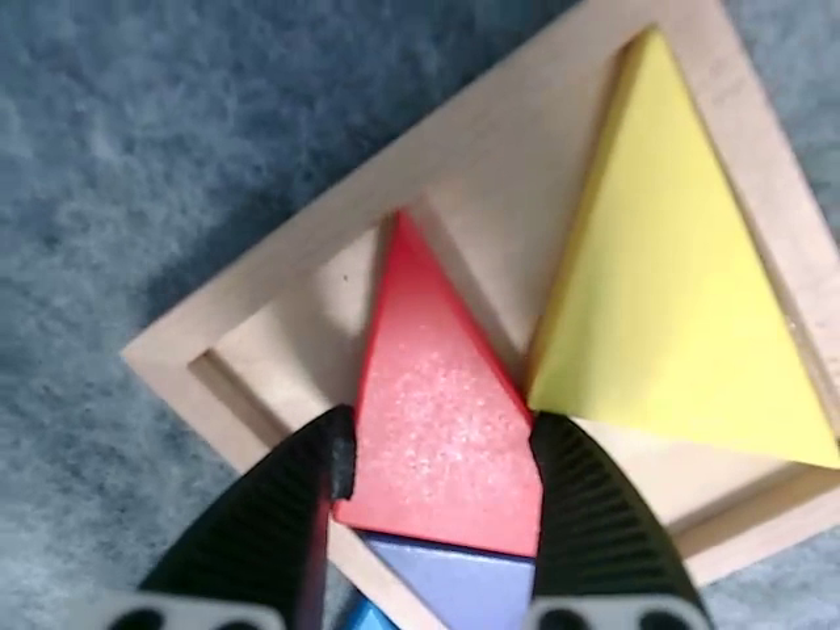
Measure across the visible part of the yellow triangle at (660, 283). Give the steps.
Real size ≈ 4.3 cm
Edges: (534, 336), (753, 245)
Size in pixels = sqrt((753 - 534)^2 + (336 - 245)^2) = 237 px
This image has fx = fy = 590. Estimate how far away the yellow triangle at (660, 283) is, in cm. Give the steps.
Distance = focal length * real size / size in pixels = 590 * 4.3 / 237 = 10.7 cm
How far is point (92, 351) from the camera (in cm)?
12.6
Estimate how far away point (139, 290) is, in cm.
12.0
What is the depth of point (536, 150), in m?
0.104
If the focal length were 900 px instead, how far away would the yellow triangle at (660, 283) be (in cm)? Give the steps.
Distance = focal length * real size / size in pixels = 900 * 4.3 / 237 = 16.3 cm
